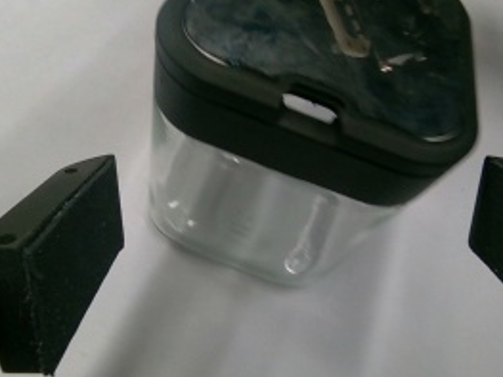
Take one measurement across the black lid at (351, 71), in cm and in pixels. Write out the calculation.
Physical size ≈ 7.5 cm
Edges: (165, 4), (474, 116)
Size in the image = √((474 - 165)² + (116 - 4)²) = 329 px
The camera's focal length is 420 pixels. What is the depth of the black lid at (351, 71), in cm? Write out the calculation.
Depth = focal length × physical size / size in the image = 420 × 7.5 / 329 = 9.6 cm
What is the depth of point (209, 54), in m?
0.09
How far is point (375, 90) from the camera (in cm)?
9.1
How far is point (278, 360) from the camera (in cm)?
13.7
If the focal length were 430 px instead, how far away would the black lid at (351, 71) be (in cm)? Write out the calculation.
Depth = focal length × physical size / size in the image = 430 × 7.5 / 329 = 9.8 cm
